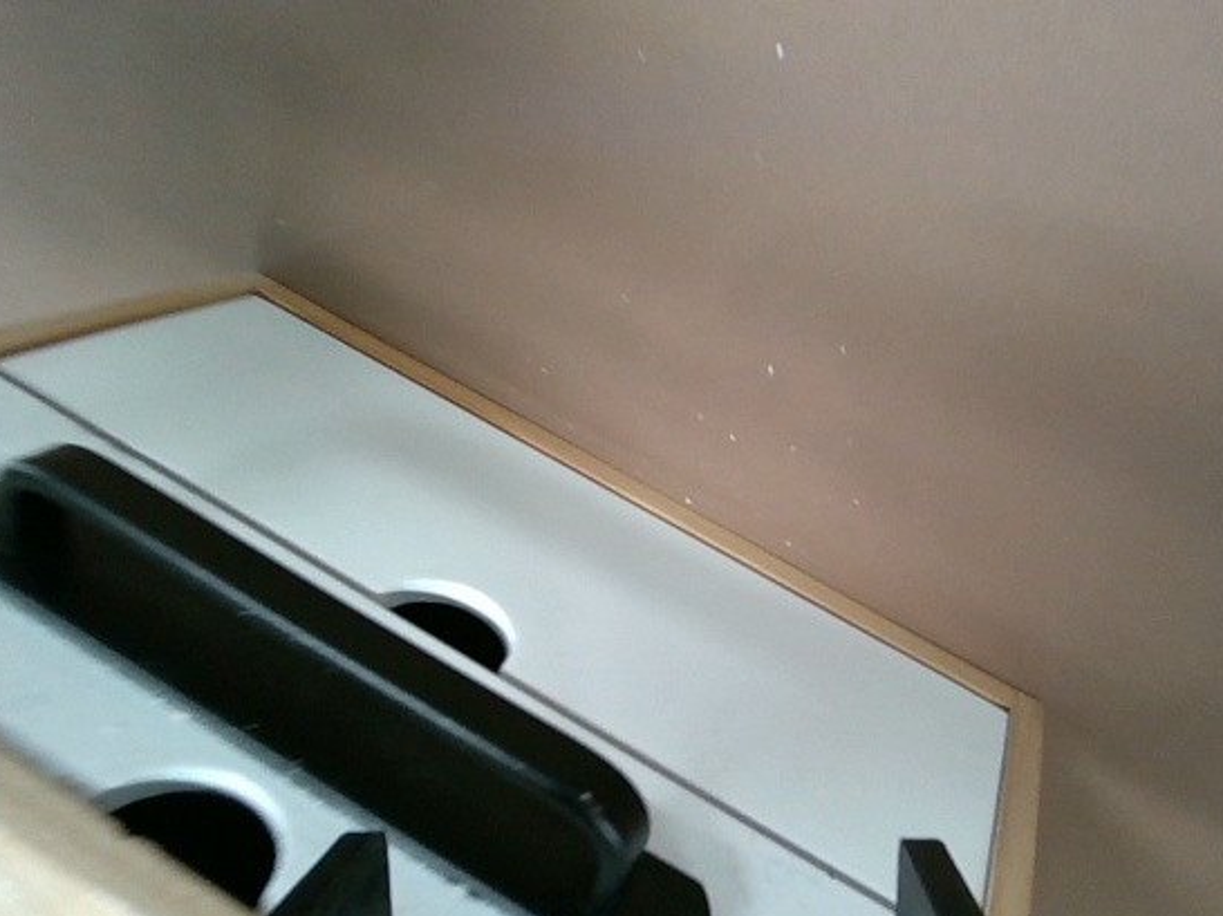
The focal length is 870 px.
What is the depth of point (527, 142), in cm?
27.6
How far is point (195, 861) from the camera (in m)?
0.189
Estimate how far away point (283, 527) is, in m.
0.252
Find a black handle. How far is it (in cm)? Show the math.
Position in the image: (511, 800)
Edges: (312, 774), (398, 637)
Size in the image = sqrt((398 - 312)^2 + (774 - 637)^2) = 162 px
Physical size ≈ 3.9 cm
Depth = focal length * physical size / size in the image = 870 * 3.9 / 162 = 20.9 cm
